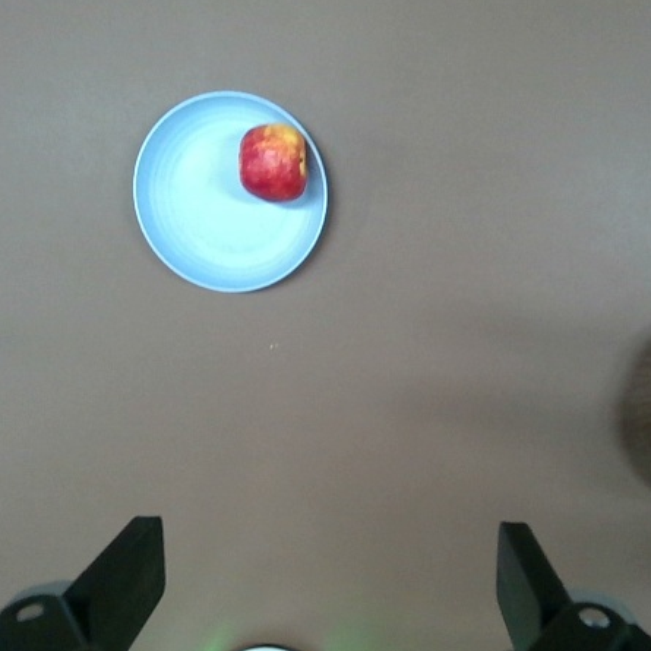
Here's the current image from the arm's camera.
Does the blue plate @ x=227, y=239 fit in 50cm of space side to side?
Yes

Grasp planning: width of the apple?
About 6.4cm

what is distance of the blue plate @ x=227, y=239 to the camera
About 60.5cm

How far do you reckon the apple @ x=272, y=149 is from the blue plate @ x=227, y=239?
About 12.0cm

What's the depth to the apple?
About 53.0cm

